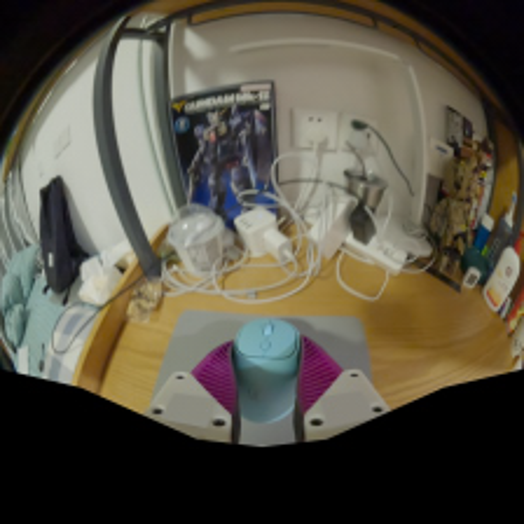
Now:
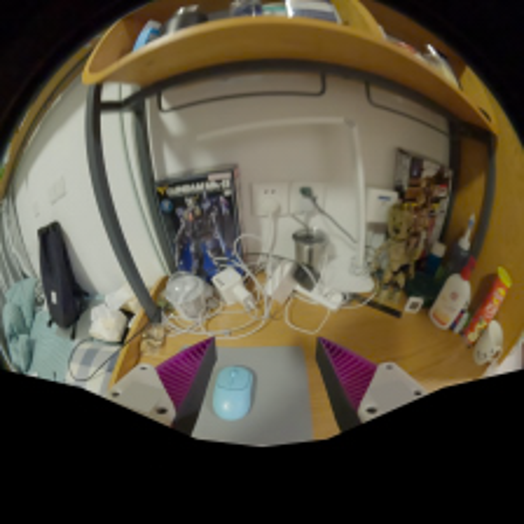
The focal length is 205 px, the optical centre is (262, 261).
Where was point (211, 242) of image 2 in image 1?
[238, 171]
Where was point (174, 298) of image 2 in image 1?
[179, 239]
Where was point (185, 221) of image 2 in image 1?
[205, 142]
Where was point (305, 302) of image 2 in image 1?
[357, 260]
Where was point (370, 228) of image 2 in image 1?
[425, 184]
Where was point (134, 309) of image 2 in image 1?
[130, 264]
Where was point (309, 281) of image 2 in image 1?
[371, 229]
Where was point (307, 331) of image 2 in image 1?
[366, 296]
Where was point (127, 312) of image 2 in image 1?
[123, 268]
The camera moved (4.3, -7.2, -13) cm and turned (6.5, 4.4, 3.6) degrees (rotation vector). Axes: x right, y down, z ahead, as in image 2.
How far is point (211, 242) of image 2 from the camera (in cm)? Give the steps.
Match in image 1: (238, 171)
Lens distortion: too large to triangulate
Depth by eye ≈ 48.3 cm
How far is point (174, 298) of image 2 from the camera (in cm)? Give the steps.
Match in image 1: (179, 239)
Lens distortion: too large to triangulate
Depth by eye ≈ 41.6 cm
